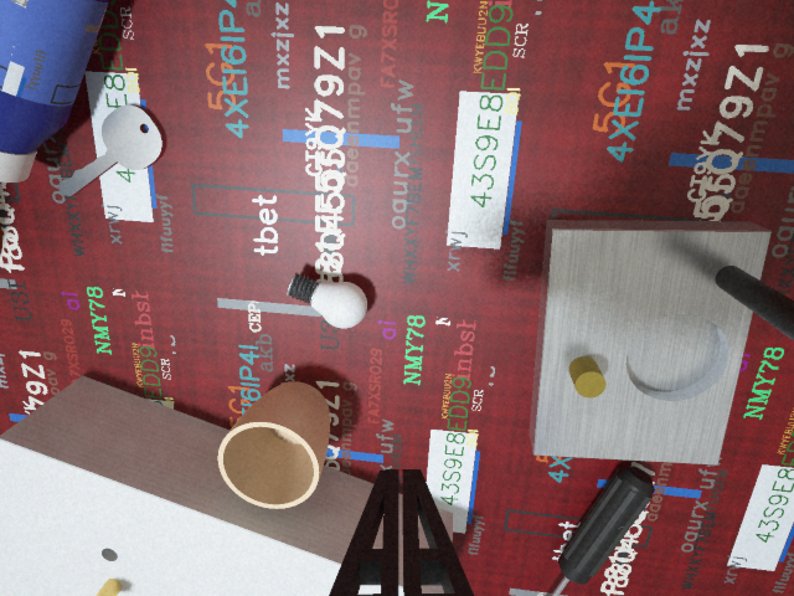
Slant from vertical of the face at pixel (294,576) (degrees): 90
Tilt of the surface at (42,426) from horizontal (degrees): 90
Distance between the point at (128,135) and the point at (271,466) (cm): 16
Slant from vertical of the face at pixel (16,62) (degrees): 54
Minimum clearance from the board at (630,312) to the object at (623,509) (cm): 1
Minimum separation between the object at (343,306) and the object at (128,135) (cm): 8
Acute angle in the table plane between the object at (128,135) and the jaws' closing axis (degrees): 31
